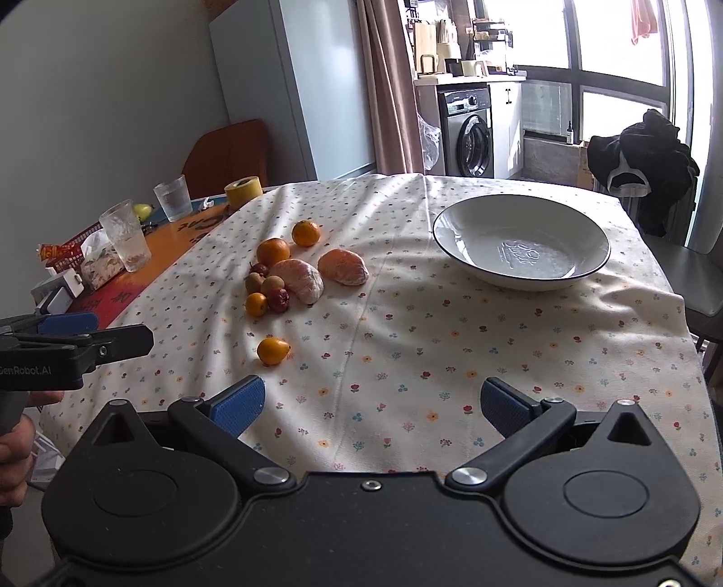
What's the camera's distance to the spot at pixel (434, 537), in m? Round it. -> 0.04 m
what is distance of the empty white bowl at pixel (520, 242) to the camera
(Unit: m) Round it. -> 0.38 m
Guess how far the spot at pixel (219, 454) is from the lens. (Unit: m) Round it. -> 0.06 m
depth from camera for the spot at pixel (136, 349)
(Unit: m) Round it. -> 0.16 m
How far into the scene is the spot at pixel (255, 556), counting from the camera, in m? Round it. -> 0.04 m
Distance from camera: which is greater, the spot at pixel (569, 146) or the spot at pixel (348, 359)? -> The spot at pixel (569, 146)
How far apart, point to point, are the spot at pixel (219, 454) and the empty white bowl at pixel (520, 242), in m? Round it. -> 0.40 m
